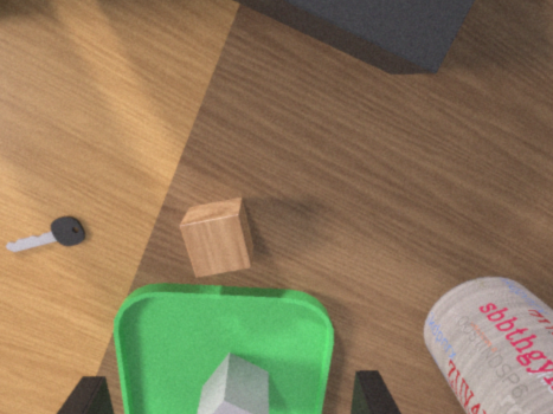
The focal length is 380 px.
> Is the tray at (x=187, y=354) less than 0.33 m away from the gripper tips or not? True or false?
True.
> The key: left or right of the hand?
Left.
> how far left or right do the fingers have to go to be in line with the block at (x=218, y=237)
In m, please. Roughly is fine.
0.01 m to the left.
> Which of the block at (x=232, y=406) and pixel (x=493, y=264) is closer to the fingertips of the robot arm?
The block at (x=232, y=406).
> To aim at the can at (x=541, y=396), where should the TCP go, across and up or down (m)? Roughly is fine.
0.13 m to the right, 0.02 m down.
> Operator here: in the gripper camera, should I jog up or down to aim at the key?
Up.
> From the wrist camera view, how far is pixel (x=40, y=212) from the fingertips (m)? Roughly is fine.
0.17 m.
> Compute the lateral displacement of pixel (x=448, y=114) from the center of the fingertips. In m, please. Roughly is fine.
0.11 m to the right.
